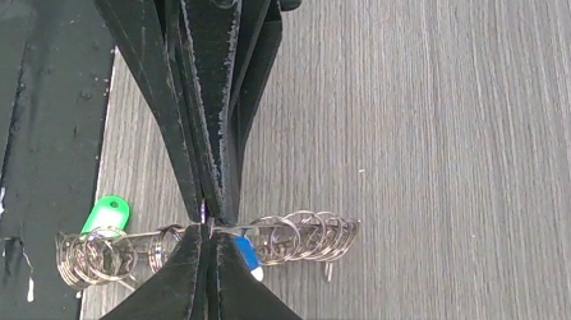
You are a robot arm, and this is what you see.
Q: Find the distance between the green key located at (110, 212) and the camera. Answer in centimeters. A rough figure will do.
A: Around 31 centimeters.
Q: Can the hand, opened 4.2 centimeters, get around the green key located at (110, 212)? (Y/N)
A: Y.
